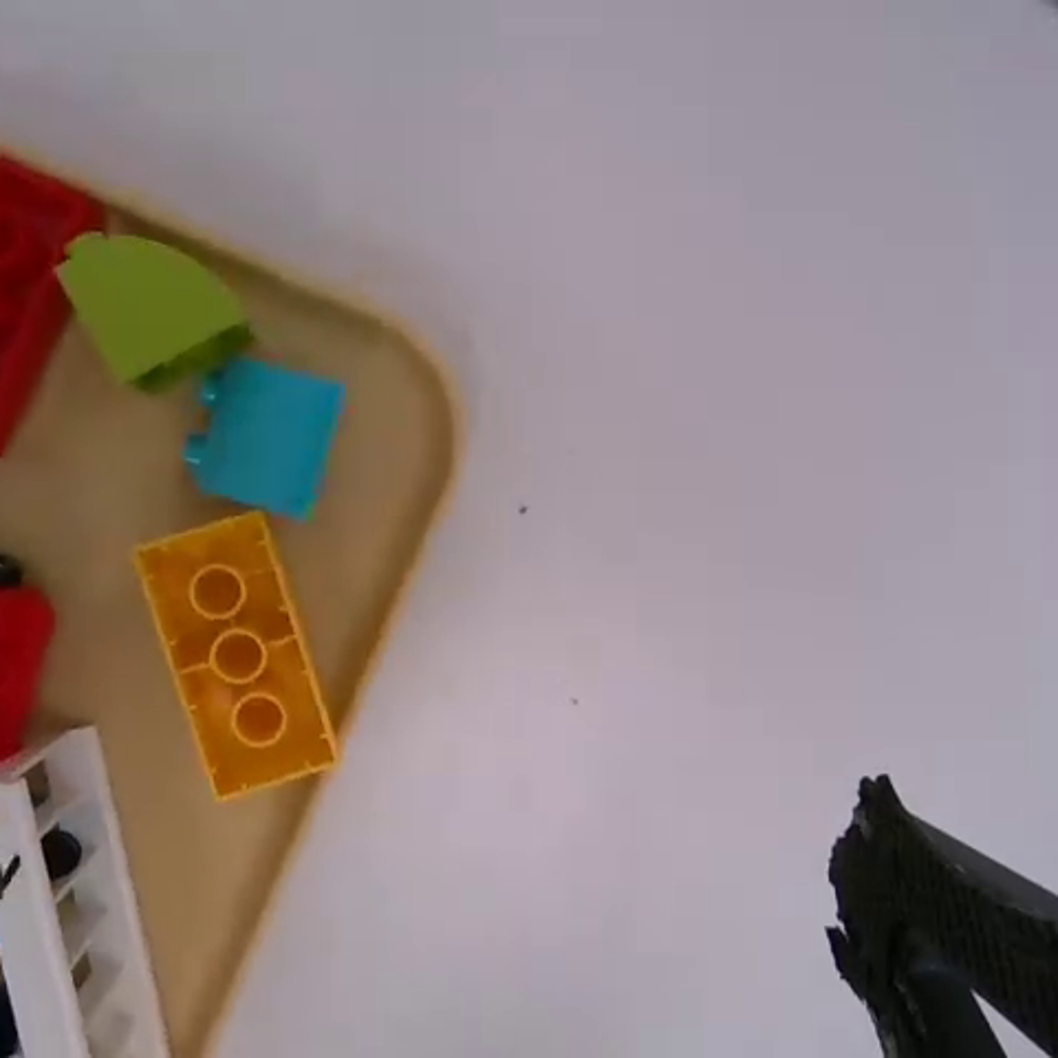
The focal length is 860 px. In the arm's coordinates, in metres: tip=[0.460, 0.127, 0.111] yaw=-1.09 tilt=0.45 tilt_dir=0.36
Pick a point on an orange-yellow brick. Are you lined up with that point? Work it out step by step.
Orange-yellow brick: pixel (274, 657)
Going straight down, the gripper lands at: (382, 666)
Offset right in the image ~ -0.026 m
Offset up in the image ~ 0.004 m
Image right, in the arm's axes = (cos(yaw), sin(yaw)) = (cos(-1.09), sin(-1.09)) = (0.462, -0.887)
Image up, in the arm's axes = (-sin(yaw), cos(yaw)) = (0.887, 0.462)
Move = offset right * image right + offset up * image up = -0.026 * (0.462, -0.887) + 0.004 * (0.887, 0.462) = (-0.008, 0.025) m
Goal = tip + move = (0.460, 0.127) + (-0.008, 0.025) = (0.452, 0.152) m
Length of the move = sqrt((-0.008)**2 + 0.025**2) = 0.026 m
Lined up (within 0.02 m)? 0.026 >= 0.02, so no
